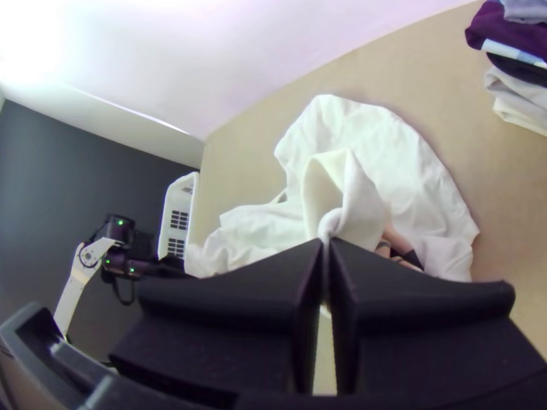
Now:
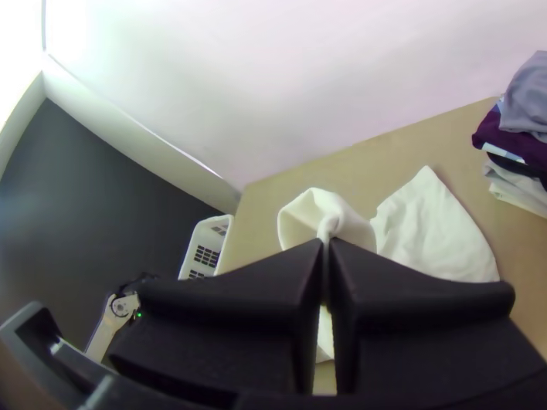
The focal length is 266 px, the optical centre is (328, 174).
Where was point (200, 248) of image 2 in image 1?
[175, 213]
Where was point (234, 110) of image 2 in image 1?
[180, 55]
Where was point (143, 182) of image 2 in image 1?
[111, 155]
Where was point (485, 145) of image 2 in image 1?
[486, 43]
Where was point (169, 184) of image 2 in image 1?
[138, 151]
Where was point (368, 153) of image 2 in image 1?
[332, 76]
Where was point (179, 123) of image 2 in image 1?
[130, 84]
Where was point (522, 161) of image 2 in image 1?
[543, 65]
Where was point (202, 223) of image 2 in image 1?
[172, 186]
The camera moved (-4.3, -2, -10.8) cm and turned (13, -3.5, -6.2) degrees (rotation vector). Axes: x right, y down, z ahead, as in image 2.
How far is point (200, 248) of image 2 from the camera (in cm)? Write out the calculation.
In image 1: (175, 213)
Lens distortion: too large to triangulate
Depth: about 112.4 cm
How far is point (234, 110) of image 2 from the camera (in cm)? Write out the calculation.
In image 1: (180, 55)
Lens distortion: too large to triangulate
Depth: about 82.2 cm
